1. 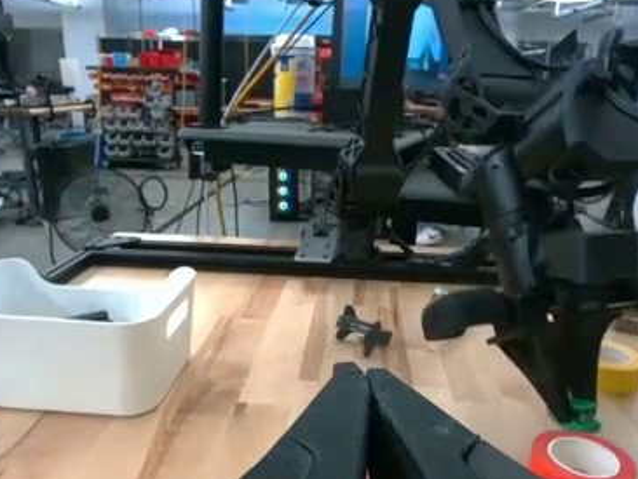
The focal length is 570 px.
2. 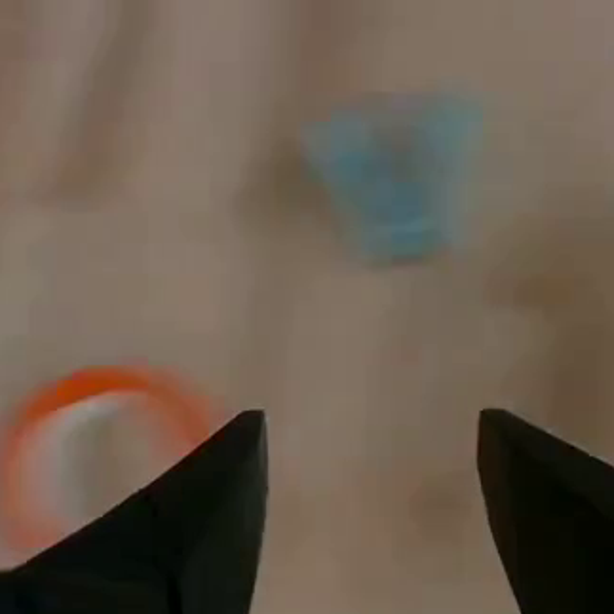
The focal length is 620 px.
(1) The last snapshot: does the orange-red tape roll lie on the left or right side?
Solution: Left.
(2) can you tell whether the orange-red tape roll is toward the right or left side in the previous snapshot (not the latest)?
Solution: Right.
